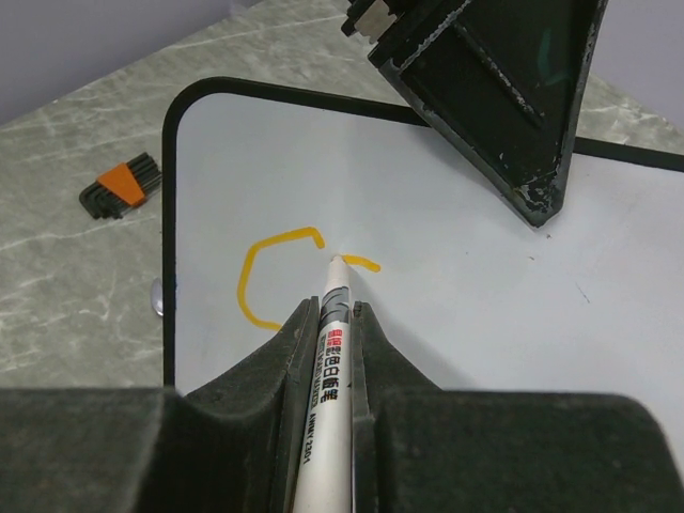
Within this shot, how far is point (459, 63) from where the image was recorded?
131 mm

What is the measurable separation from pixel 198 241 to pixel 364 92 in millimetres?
389

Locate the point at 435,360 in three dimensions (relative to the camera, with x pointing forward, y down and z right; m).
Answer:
(0.191, 0.043, 0.039)

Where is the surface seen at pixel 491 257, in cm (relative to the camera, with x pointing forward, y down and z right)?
(17.4, 0.0, 5.6)

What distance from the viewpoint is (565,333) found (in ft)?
0.592

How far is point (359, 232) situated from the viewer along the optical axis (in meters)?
0.177

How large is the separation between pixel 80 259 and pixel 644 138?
588mm

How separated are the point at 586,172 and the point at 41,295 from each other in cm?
41.7

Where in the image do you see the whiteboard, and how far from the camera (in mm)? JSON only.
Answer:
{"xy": [556, 322], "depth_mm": 179}

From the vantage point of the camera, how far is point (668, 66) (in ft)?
1.598

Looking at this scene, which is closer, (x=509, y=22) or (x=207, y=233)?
(x=509, y=22)

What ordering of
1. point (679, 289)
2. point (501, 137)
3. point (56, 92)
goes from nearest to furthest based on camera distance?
1. point (501, 137)
2. point (679, 289)
3. point (56, 92)

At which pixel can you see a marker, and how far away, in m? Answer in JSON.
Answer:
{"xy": [337, 280], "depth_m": 0.160}

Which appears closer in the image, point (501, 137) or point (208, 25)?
point (501, 137)

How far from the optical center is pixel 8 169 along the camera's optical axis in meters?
0.456

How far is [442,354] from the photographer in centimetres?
19.0

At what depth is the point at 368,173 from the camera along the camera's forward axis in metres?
0.169

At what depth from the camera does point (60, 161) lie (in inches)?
18.21

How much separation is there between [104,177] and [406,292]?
1.218ft
